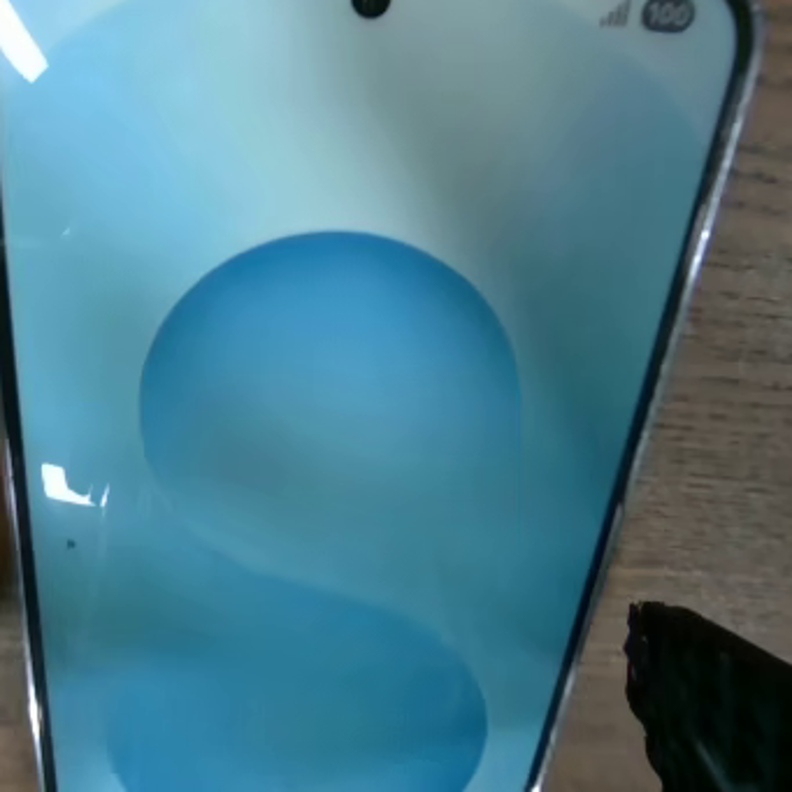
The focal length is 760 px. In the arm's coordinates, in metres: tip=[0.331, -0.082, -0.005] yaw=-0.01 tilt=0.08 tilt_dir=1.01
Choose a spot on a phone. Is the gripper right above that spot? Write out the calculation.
Phone: pixel (351, 166)
Spot straight below the gripper: (286, 642)
Gap right in the picture ≈ 0.005 m
Gap up in the picture ≈ 0.058 m
Picture right, in the arm's axes = (cos(yaw), sin(yaw)) = (cos(-0.01), sin(-0.01)) = (1.000, -0.010)
Picture up, in the arm's axes = (-sin(yaw), cos(yaw)) = (0.010, 1.000)
Move = gap right × picture right + gap up × picture up = 0.005 × (1.000, -0.010) + 0.058 × (0.010, 1.000) = (0.006, 0.058) m
New position = tip + move = (0.331, -0.082) + (0.006, 0.058) = (0.337, -0.024) m
Length of the move = √(0.006² + 0.058²) = 0.058 m
Lined up (within 0.02 m)? 0.058 ≥ 0.02, so no
